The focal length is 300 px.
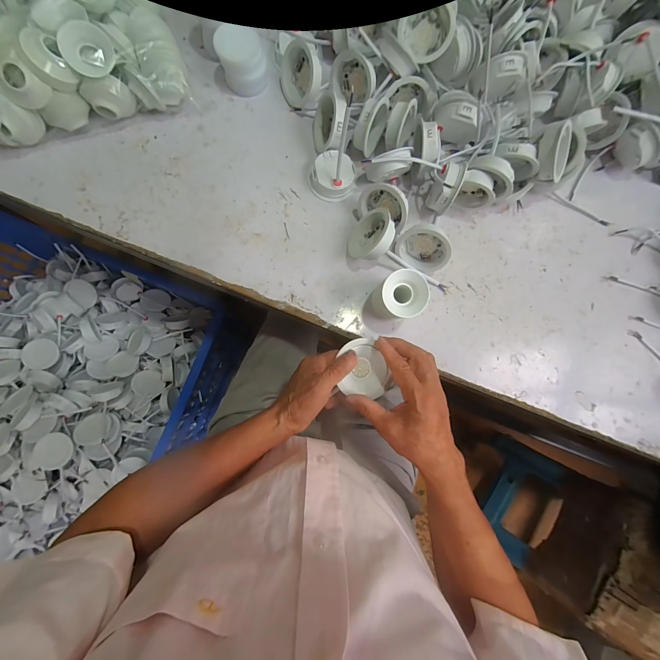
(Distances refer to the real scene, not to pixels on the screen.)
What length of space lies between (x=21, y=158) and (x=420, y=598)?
69.6 cm

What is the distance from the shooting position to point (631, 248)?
47.6 centimetres

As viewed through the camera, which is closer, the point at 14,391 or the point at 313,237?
the point at 313,237

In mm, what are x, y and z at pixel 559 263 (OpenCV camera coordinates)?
(349, -101, 462)

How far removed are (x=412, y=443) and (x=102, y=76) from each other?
573 millimetres

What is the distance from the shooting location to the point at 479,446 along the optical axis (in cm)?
114.6

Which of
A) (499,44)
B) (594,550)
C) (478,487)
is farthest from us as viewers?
(478,487)

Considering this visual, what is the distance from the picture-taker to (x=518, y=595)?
12.25 inches

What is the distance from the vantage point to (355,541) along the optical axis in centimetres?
25.5

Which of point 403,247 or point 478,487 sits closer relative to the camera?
point 403,247

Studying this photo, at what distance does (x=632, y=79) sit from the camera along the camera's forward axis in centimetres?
44.7

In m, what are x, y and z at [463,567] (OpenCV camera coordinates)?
(0.139, 0.246, 0.314)

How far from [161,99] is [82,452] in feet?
2.369

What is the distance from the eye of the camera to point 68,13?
0.366 m

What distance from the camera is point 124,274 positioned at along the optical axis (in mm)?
746

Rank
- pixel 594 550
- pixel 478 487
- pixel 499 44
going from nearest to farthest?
pixel 499 44 → pixel 594 550 → pixel 478 487

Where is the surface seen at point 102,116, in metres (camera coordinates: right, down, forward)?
(-0.310, -0.291, 0.414)

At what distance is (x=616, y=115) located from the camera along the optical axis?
0.446 metres

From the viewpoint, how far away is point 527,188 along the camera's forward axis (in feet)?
1.428

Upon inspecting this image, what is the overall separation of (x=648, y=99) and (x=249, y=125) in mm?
568

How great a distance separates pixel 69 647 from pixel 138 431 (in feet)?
2.110

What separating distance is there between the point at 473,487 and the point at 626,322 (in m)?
0.919

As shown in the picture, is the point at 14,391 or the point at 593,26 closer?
the point at 593,26
